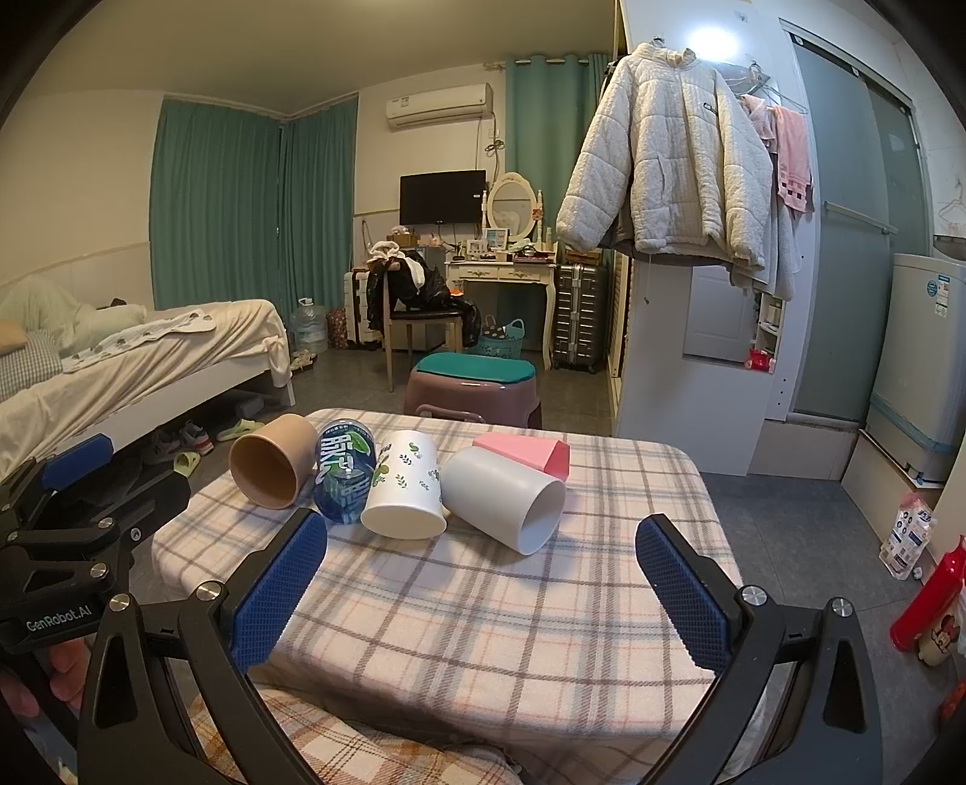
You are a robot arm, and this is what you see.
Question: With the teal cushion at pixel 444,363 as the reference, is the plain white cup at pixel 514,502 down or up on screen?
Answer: down

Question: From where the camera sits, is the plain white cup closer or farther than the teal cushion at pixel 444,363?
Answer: closer

